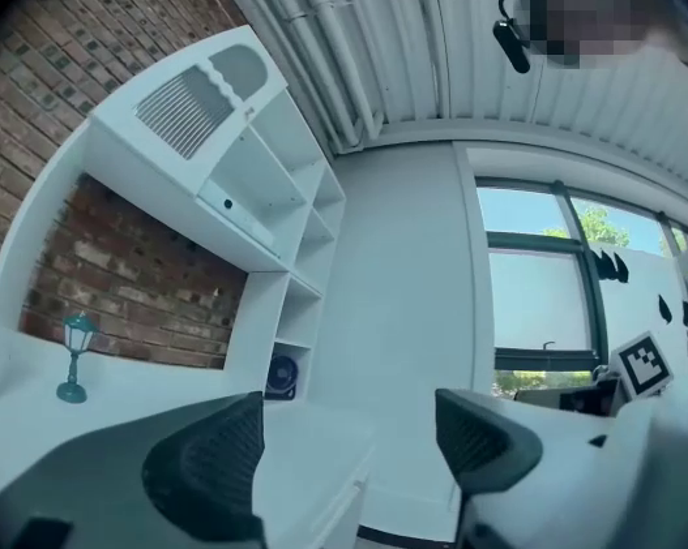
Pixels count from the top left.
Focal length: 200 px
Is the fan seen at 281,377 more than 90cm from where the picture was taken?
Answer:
No
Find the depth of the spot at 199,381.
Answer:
58.1cm
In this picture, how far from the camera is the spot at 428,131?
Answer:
143.4cm
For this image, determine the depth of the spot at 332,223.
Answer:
117.9cm
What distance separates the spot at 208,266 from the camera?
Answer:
75.2cm
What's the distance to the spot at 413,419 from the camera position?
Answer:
72.0cm
